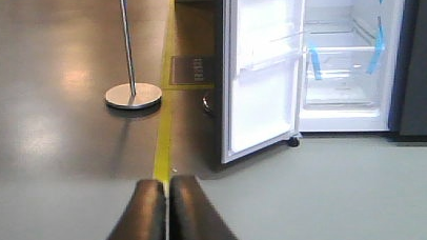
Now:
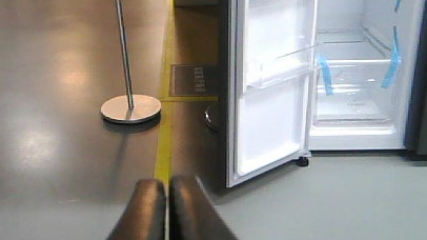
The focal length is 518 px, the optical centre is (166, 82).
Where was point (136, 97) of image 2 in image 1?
[138, 85]
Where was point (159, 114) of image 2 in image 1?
[160, 100]
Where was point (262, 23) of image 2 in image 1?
[253, 11]
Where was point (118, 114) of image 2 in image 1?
[121, 100]
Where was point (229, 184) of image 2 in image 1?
[224, 160]
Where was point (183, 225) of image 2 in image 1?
on the gripper
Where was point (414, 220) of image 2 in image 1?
[394, 192]
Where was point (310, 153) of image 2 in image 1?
[300, 134]
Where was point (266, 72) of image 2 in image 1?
[257, 55]
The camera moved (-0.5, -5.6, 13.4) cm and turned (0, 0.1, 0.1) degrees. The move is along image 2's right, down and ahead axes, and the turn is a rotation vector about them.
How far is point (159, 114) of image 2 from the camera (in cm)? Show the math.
Same point in image 1: (160, 100)
Lens distortion: small
Without the rotation = (160, 100) rotated by (0, -0.1, -0.1) degrees = (159, 100)
Shift in y = 100 - 114 = -14 px
Pixels from centre = 100 - 82 = 18 px
Depth = (focal length × move down - pixels from centre × move ahead) / shift = (518 × (-5.6) - 18 × 13.4) / (-14) = (-2900.8 - 241.2) / (-14) = -3142 / (-14) = 224.4 cm
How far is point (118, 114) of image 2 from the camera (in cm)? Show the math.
Same point in image 1: (121, 100)
Lens distortion: small
Without the rotation = (121, 100) rotated by (0, -0.1, -0.1) degrees = (120, 100)
Shift in y = 100 - 114 = -14 px
Pixels from centre = 100 - 82 = 18 px
Depth = (focal length × move down - pixels from centre × move ahead) / shift = (518 × (-5.6) - 18 × 13.4) / (-14) = (-2900.8 - 241.2) / (-14) = -3142 / (-14) = 224.4 cm
